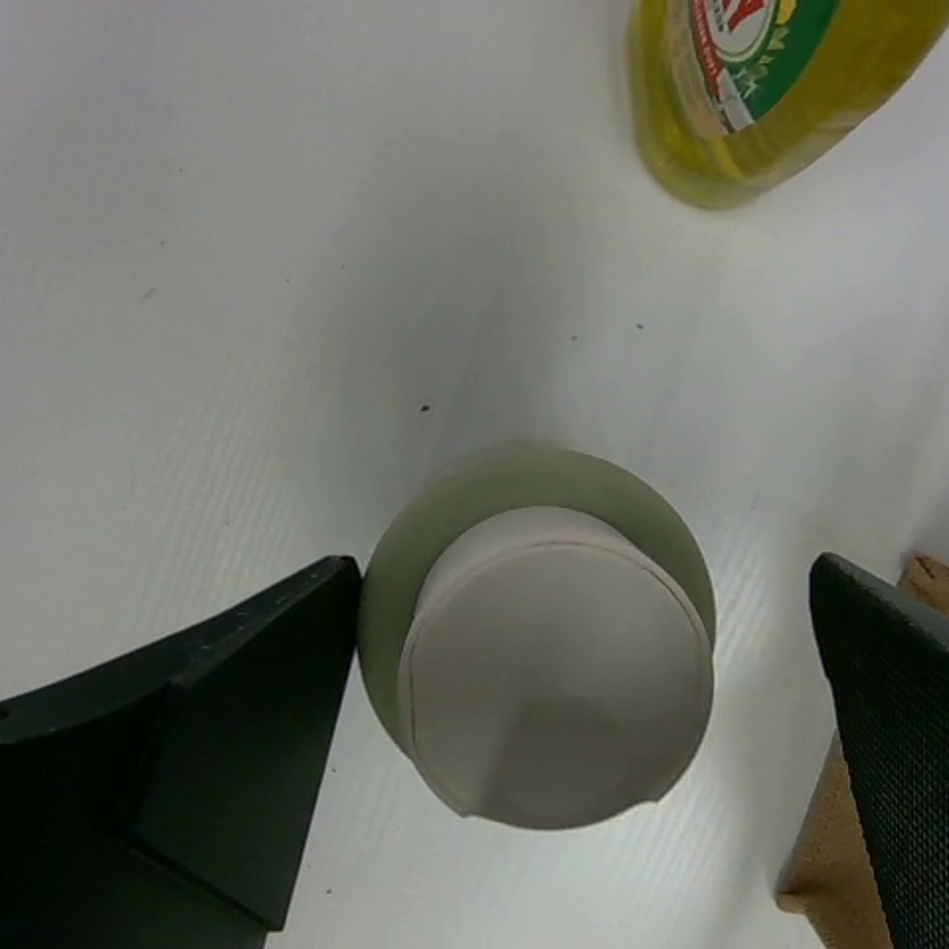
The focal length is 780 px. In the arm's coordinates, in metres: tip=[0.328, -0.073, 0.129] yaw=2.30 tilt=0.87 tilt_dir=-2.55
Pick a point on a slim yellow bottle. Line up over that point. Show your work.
Slim yellow bottle: pixel (781, 89)
Spot straight below the gripper: (578, 574)
Offset right in the image ≈ 0.055 m
Offset up in the image ≈ 0.111 m
Image right, in the arm's axes = (cos(yaw), sin(yaw)) = (cos(2.30), sin(2.30)) = (-0.666, 0.746)
Image up, in the arm's axes = (-sin(yaw), cos(yaw)) = (-0.746, -0.666)
Move = offset right × image right + offset up × image up = 0.055 × (-0.666, 0.746) + 0.111 × (-0.746, -0.666) = (-0.119, -0.033) m
Goal = tip + move = (0.328, -0.073) + (-0.119, -0.033) = (0.209, -0.106) m
Distance to move = √((-0.119)² + (-0.033)²) = 0.123 m
Lined up to begin with (within 0.02 m)? 0.123 ≥ 0.02, so no
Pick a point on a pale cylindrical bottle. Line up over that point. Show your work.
Pale cylindrical bottle: pixel (534, 663)
Spot straight below the gripper: (578, 574)
Offset right in the image ≈ -0.012 m
Offset up in the image ≈ -0.007 m
Image right, in the arm's axes = (cos(yaw), sin(yaw)) = (cos(2.30), sin(2.30)) = (-0.666, 0.746)
Image up, in the arm's axes = (-sin(yaw), cos(yaw)) = (-0.746, -0.666)
Move = offset right × image right + offset up × image up = -0.012 × (-0.666, 0.746) + (-0.007) × (-0.746, -0.666) = (0.013, -0.004) m
Goal = tip + move = (0.328, -0.073) + (0.013, -0.004) = (0.341, -0.077) m
Distance to move = √(0.013² + (-0.004)²) = 0.014 m
Lined up to begin with (within 0.02 m)? 0.014 < 0.02, so yes
